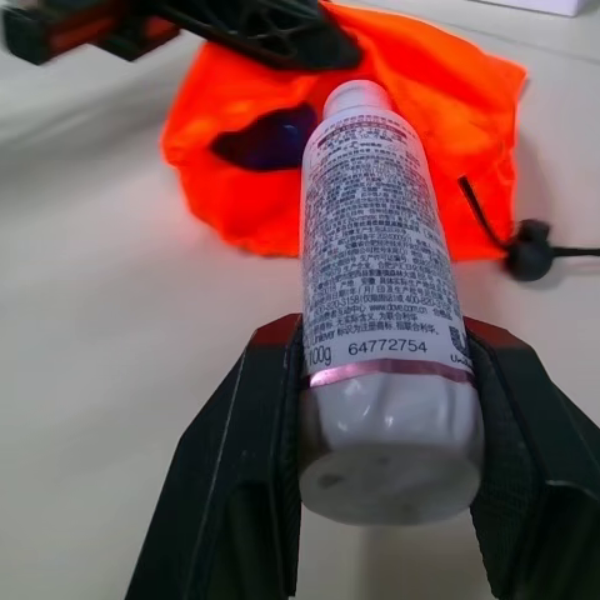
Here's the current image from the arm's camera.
* **width across the white tube:** 0.027 m.
* **depth to the white tube:** 0.095 m.
